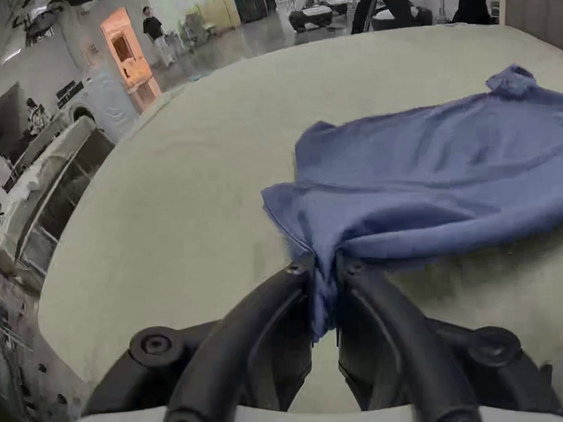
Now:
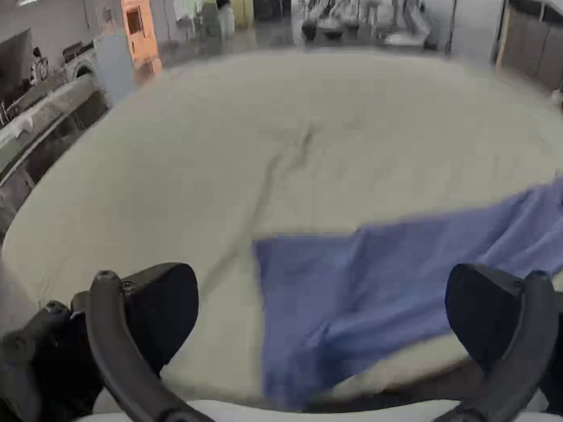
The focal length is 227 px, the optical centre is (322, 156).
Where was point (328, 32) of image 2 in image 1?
[317, 18]
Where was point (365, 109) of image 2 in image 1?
[377, 112]
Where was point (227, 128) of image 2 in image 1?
[224, 164]
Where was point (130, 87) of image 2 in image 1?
[131, 115]
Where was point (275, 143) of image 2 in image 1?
[281, 179]
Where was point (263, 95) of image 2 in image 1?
[258, 113]
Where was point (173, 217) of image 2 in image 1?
[186, 291]
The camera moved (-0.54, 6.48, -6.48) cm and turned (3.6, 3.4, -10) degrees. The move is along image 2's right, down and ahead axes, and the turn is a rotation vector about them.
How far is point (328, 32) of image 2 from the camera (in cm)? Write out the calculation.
In image 1: (317, 18)
Lens distortion: too large to triangulate
Depth by eye ≈ 337.4 cm
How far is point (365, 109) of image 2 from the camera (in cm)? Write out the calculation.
In image 1: (377, 112)
Lens distortion: small
Corrected for the turn = (377, 112) rotated by (-3.6, -3.4, 10) degrees = (368, 136)
Shift in y = 136 − 109 = 27 px
Pixels from centre = 136 − 156 = -20 px
Depth = (focal length × move down − pixels from centre × move ahead) / shift = (227 × 6.48 − (-20) × (-6.48)) / 27 = (1470.96 − 129.6) / 27 = 1341.36 / 27 = 49.7 cm
